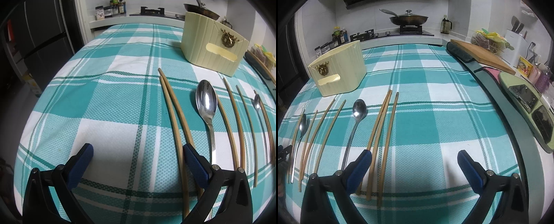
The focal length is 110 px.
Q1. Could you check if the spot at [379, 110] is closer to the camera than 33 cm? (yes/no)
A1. yes

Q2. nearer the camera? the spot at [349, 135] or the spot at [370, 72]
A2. The spot at [349, 135] is closest.

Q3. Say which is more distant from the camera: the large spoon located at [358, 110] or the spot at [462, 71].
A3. The spot at [462, 71] is deeper.

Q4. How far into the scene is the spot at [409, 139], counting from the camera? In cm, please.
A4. The depth is 17.3 cm.

